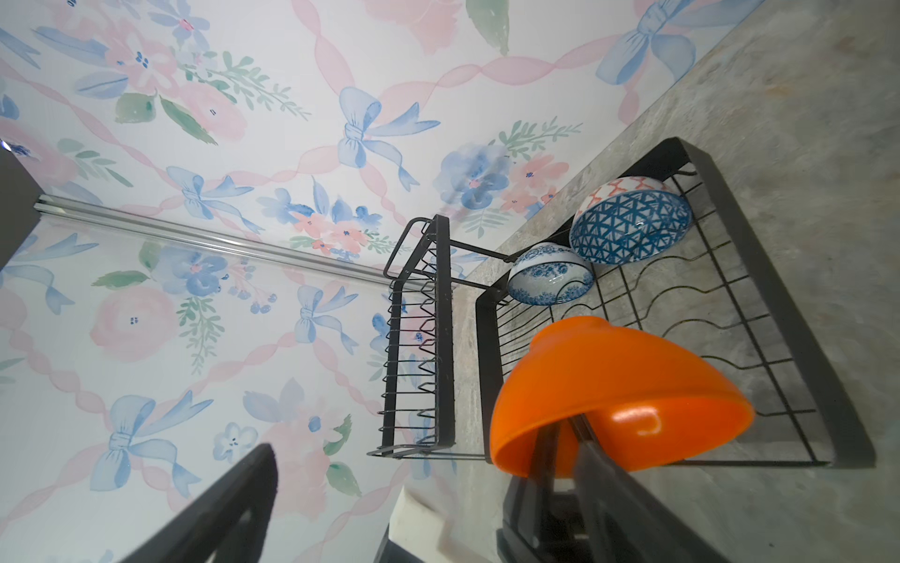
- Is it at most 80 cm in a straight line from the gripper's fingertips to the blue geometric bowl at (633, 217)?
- Yep.
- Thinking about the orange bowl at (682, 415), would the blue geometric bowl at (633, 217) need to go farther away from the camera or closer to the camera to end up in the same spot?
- Closer.
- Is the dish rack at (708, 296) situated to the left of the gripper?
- Nope.
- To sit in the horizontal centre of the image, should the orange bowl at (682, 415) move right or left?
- Left.
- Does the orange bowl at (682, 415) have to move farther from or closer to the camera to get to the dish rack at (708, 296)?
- Farther.
